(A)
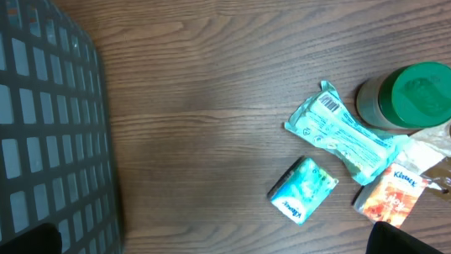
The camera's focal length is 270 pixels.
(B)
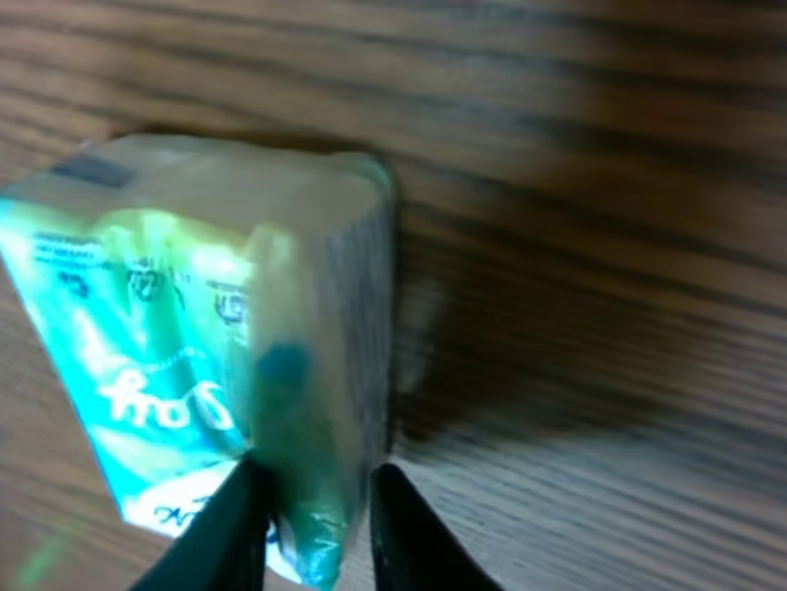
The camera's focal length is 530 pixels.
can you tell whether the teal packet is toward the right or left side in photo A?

right

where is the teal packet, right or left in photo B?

left

